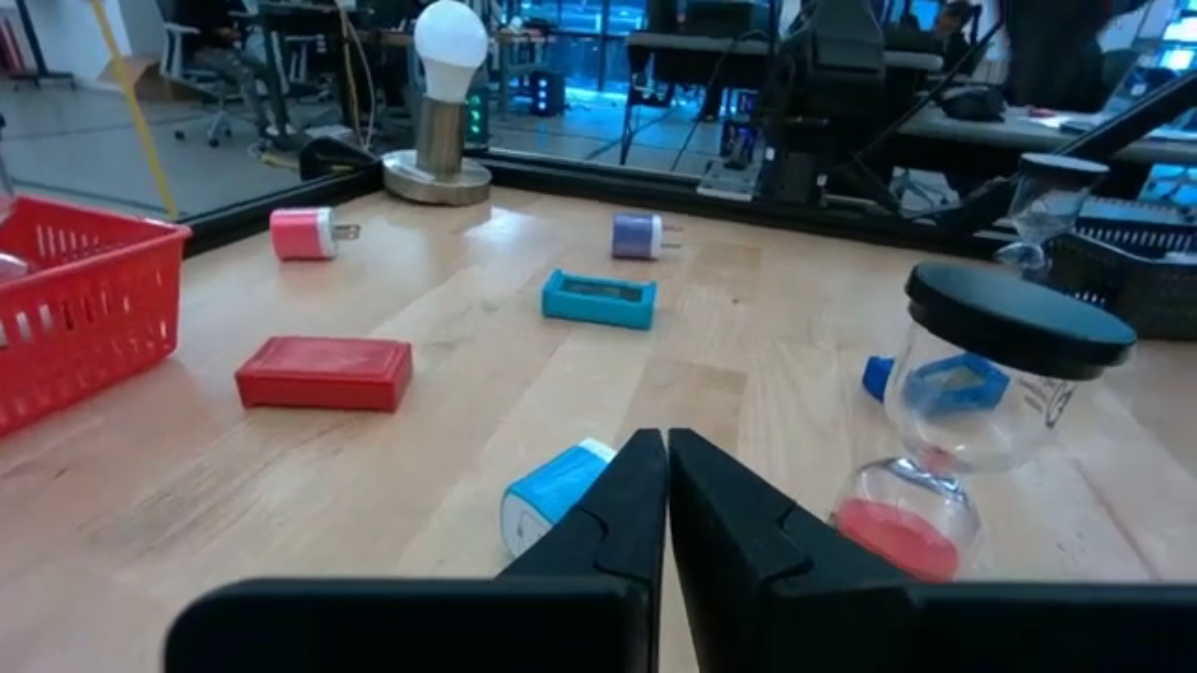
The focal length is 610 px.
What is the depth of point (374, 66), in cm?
349.9
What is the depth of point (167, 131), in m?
3.84
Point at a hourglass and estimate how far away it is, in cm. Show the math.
Location: (1057, 180)
Endpoints: (1015, 192), (1073, 226)
Apparent span = √((1073 - 1015)² + (226 - 192)²) = 67 px
Real span ≈ 3.8 cm
Depth = focal length · real span / apparent span = 610 · 3.8 / 67 = 34.6 cm
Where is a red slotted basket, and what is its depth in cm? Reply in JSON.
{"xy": [88, 311], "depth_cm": 22.3}
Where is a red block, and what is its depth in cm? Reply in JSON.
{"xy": [322, 372], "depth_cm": 23.8}
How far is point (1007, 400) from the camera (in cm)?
13.2
